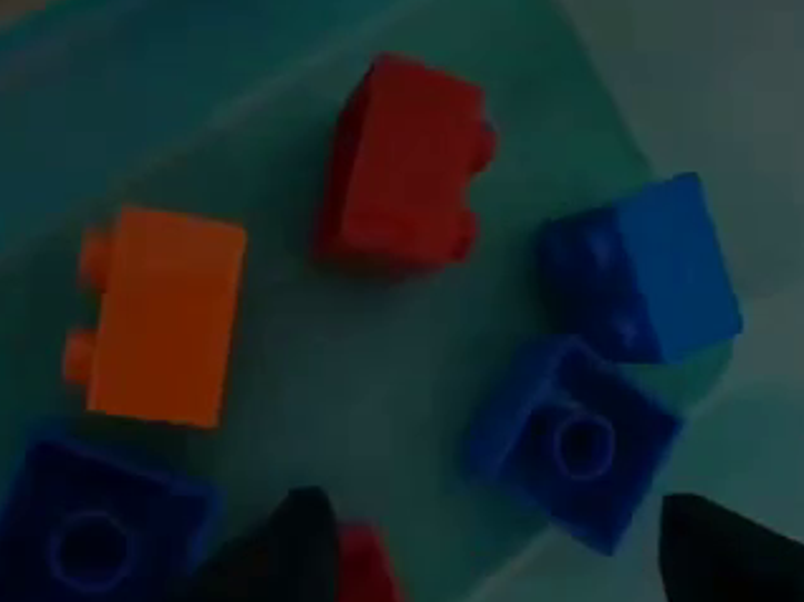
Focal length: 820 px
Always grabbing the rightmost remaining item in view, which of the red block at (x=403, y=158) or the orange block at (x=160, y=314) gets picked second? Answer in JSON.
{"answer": "the orange block"}
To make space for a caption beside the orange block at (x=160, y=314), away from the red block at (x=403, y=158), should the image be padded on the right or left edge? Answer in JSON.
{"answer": "left"}
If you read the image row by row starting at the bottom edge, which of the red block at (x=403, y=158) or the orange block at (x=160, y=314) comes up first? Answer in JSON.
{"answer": "the orange block"}
